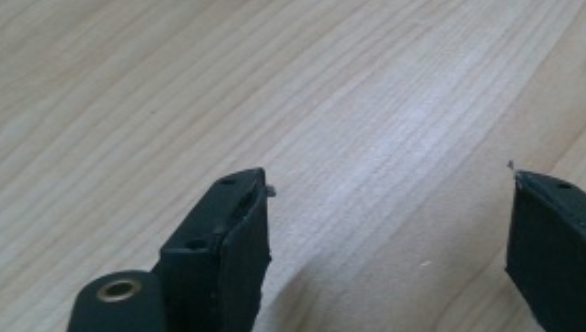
Please report the distance between the lens and the point at column 356, row 18. Report lengths in millimetres. No need to be exact.
Answer: 161 millimeters
What's the depth to the point at column 122, row 146 in millimetres? No need to be exact.
Answer: 149 millimeters
At what distance from the camera does the point at column 368, row 56 appear in millimetres? No need to be exact.
Answer: 150 millimeters
What's the difference between how far the point at column 135, row 33 is and how far the point at column 351, row 215 is from the camera in millimetres? No need to be exact.
Answer: 55 millimeters
